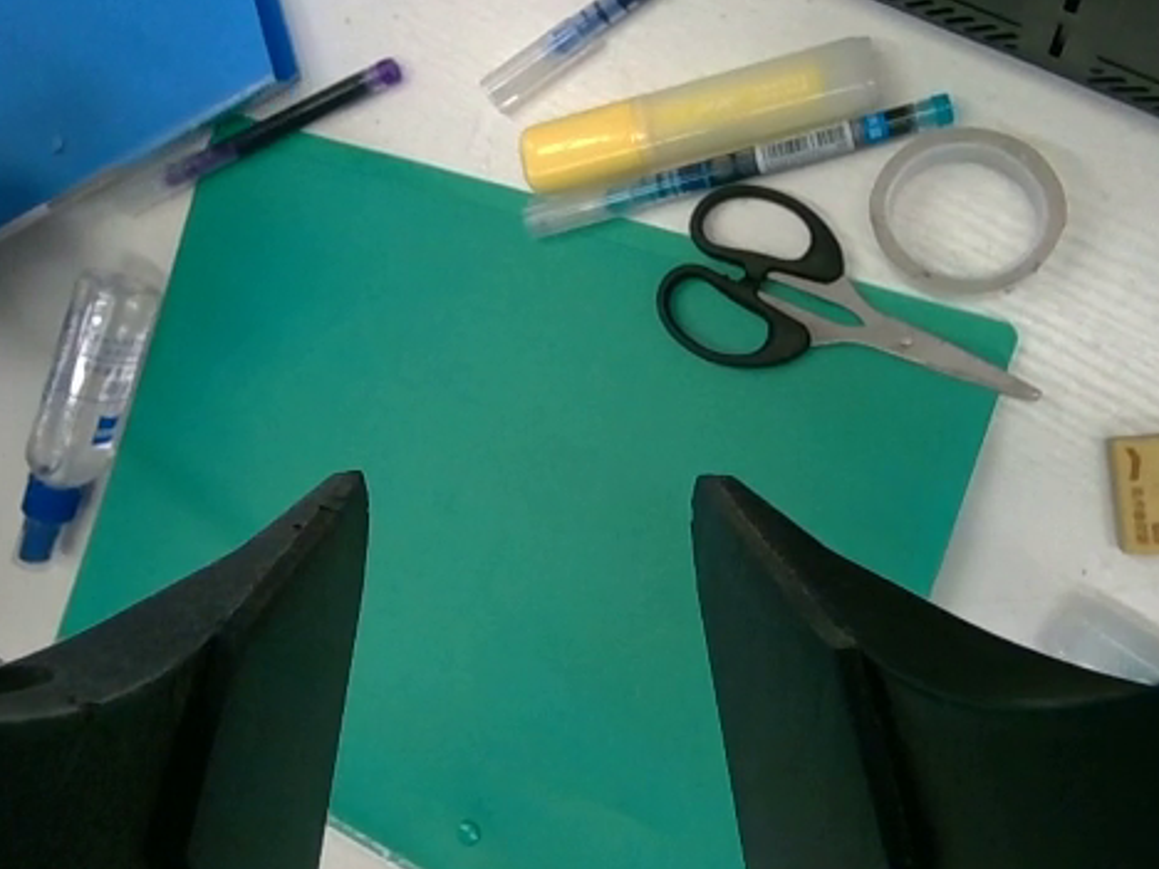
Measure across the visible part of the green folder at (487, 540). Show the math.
Physical span ≈ 24.3 cm
Edge pixels: (344, 825), (645, 228)
Apparent span = √((645 − 344)² + (825 − 228)²) = 669 px
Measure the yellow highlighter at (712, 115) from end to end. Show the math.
Physical span ≈ 11.6 cm
Edge pixels: (523, 168), (878, 70)
Apparent span = √((878 − 523)² + (168 − 70)²) = 368 px
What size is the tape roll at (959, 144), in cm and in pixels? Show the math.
Physical span ≈ 4.6 cm
Edge pixels: (968, 129), (968, 293)
Apparent span = 293 − 129 = 164 px
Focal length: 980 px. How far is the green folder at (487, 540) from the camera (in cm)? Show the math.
Depth = focal length × physical span / apparent span = 980 × 24.3 / 669 = 35.6 cm
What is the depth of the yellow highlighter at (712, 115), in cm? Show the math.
Depth = focal length × physical span / apparent span = 980 × 11.6 / 368 = 30.9 cm
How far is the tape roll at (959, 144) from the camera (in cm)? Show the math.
Depth = focal length × physical span / apparent span = 980 × 4.6 / 164 = 27.5 cm
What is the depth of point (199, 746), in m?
0.076
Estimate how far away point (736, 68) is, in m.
0.320
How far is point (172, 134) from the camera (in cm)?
39.4
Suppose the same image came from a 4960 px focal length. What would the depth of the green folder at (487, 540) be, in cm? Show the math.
Depth = focal length × physical span / apparent span = 4960 × 24.3 / 669 = 180.2 cm
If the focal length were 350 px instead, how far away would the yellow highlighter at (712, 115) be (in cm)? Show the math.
Depth = focal length × physical span / apparent span = 350 × 11.6 / 368 = 11.0 cm
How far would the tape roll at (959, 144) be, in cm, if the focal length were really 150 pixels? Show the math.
Depth = focal length × physical span / apparent span = 150 × 4.6 / 164 = 4.2 cm
